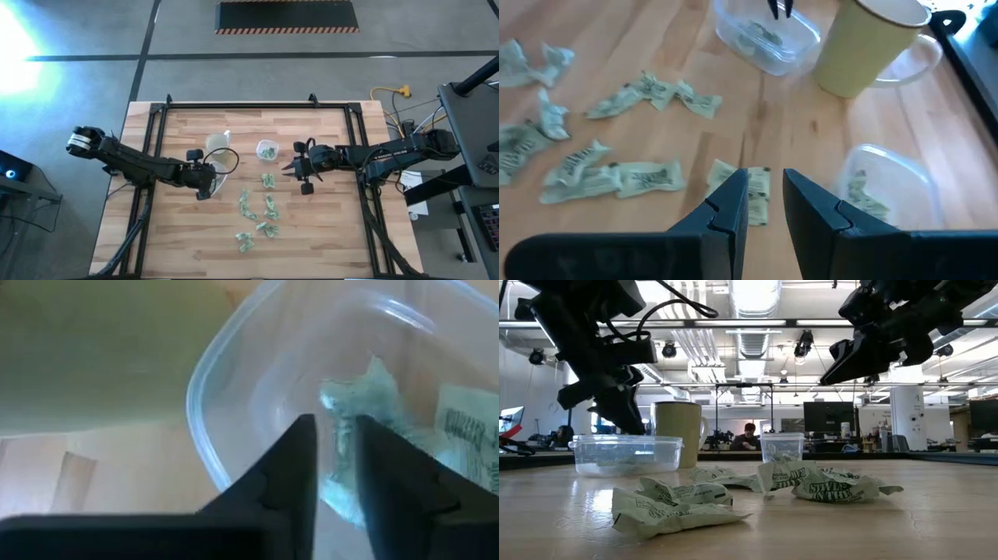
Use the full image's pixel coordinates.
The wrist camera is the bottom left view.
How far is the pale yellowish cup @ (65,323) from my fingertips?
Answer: Roughly 73 millimetres
